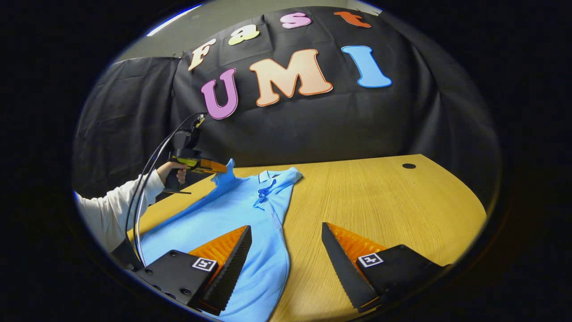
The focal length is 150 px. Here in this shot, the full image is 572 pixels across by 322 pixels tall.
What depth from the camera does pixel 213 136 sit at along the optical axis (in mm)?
775

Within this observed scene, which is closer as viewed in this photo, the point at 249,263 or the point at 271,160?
the point at 249,263

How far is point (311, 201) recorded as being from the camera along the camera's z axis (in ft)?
1.102

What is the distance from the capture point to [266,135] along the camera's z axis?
67.5 centimetres

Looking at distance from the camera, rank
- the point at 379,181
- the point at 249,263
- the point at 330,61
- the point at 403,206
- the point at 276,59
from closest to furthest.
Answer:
the point at 249,263 < the point at 403,206 < the point at 379,181 < the point at 330,61 < the point at 276,59

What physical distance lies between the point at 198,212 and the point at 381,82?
87.8 cm

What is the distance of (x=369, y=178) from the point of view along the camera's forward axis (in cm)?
38.1

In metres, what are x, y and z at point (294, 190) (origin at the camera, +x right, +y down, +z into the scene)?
(0.025, 0.083, 0.412)

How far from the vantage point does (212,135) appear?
774 millimetres

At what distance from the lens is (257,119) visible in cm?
65.5

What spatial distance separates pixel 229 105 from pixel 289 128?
363 millimetres

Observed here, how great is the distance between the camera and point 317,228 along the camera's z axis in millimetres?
235

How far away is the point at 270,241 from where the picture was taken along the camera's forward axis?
21.7 cm

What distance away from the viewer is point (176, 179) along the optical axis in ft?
1.000

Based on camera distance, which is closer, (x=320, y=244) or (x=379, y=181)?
(x=320, y=244)

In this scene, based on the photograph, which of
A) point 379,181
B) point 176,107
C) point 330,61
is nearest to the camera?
point 379,181

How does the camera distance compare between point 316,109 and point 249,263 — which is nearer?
point 249,263

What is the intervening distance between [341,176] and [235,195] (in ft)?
1.167

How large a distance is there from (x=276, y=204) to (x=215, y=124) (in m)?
0.682

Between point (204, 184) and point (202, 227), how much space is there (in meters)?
0.390

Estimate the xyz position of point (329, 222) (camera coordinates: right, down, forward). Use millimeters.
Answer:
(83, 123, 245)

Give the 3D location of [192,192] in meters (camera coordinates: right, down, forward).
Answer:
(-0.415, 0.136, 0.529)

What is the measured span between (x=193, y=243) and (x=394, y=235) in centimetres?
39.2
